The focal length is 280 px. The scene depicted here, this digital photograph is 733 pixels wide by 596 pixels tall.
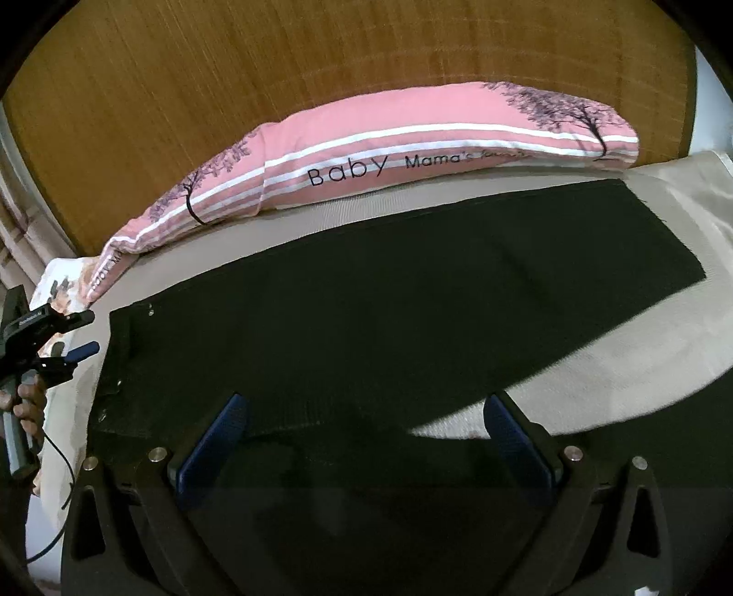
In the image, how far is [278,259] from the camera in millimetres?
282

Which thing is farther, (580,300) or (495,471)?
(580,300)

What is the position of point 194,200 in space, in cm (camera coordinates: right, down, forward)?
(-24.6, -16.2, 33.3)

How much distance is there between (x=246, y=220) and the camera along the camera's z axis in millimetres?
366

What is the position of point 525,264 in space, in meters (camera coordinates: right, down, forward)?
(0.136, -0.040, 0.210)

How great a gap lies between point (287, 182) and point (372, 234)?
5.38 inches

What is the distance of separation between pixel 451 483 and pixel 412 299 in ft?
0.442

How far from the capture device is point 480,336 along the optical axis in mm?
186

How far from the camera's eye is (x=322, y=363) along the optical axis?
198 millimetres

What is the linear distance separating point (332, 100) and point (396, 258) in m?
0.351

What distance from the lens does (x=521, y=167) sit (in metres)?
0.288

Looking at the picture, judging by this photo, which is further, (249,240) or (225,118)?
(225,118)

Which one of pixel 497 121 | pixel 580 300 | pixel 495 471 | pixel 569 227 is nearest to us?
pixel 495 471

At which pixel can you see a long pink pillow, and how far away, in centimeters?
(389, 156), 28.6 centimeters

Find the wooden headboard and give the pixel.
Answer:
(229, 68)

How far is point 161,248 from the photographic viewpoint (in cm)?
41.4

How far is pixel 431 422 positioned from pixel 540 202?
0.843ft

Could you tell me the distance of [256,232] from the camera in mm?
340

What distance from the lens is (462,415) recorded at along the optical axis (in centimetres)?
16.0
